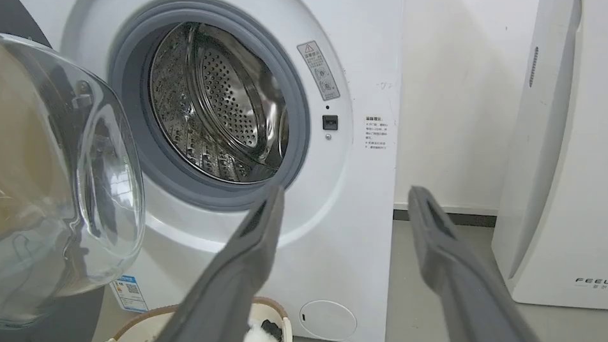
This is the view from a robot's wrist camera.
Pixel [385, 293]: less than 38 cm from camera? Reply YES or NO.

NO

